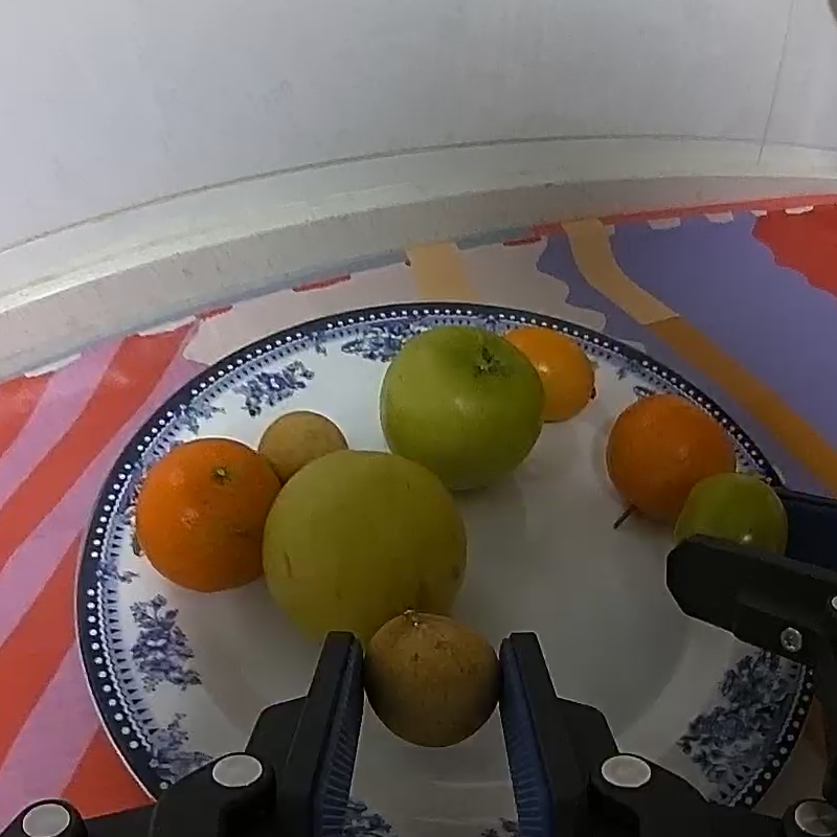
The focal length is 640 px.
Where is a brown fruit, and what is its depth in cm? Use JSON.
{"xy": [430, 676], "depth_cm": 10.8}
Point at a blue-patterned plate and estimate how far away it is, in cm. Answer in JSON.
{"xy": [123, 605], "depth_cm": 15.8}
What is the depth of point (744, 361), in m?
0.27
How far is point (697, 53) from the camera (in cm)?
28.1
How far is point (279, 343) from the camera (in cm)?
23.6
